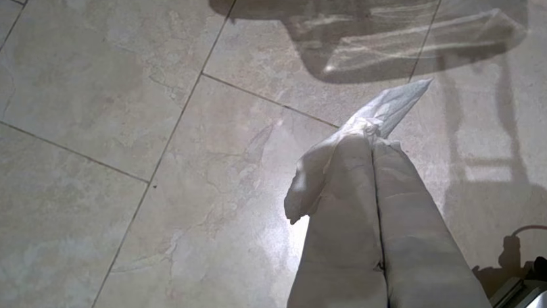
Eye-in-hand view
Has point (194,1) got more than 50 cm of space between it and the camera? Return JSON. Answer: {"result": true}
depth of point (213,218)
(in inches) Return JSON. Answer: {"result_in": 26.3}
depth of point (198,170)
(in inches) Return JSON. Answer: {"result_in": 26.9}
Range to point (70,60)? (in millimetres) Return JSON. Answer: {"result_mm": 733}
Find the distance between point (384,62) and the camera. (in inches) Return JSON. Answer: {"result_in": 27.0}
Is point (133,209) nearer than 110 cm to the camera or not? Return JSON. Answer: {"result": true}
